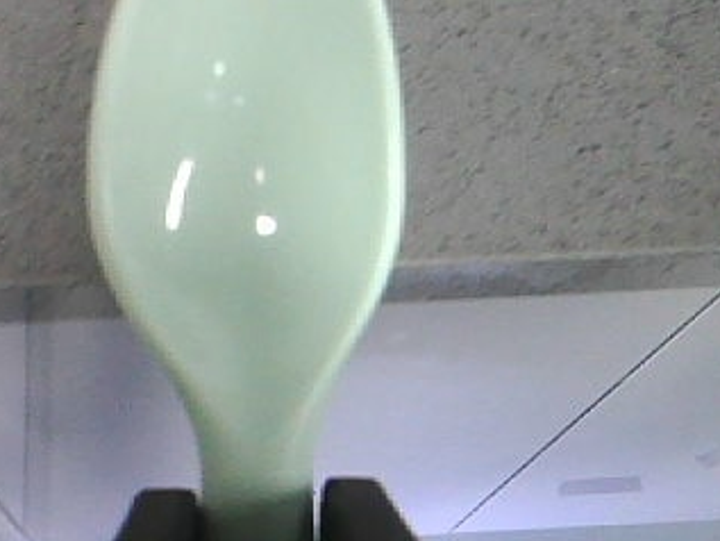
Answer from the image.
For the spot at pixel (677, 214) versus the spot at pixel (239, 119), the deeper object is the spot at pixel (677, 214).
The spot at pixel (321, 464) is at a depth of 781 millimetres.
The spot at pixel (618, 203) has a depth from the camera of 472 millimetres.
